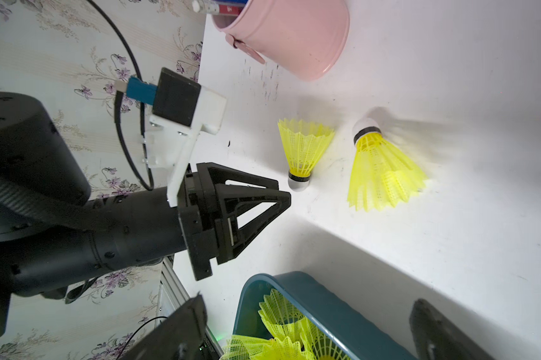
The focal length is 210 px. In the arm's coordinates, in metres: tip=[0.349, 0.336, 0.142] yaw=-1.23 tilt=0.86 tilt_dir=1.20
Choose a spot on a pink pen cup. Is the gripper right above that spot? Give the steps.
Pink pen cup: at (292, 35)
Spot straight below the gripper: (397, 256)
Offset right in the image ~ -0.074 m
Offset up in the image ~ 0.193 m
Image right, in the arm's axes = (cos(yaw), sin(yaw)) = (cos(-1.23), sin(-1.23)) = (0.334, -0.942)
Image up, in the arm's axes = (-sin(yaw), cos(yaw)) = (0.942, 0.334)
Move = offset right * image right + offset up * image up = -0.074 * (0.334, -0.942) + 0.193 * (0.942, 0.334) = (0.157, 0.134) m
Goal = tip + move = (0.349, 0.336) + (0.157, 0.134) = (0.506, 0.470) m
Length of the move = sqrt(0.157**2 + 0.134**2) = 0.206 m
Lined up (within 0.02 m)? 0.206 >= 0.02, so no
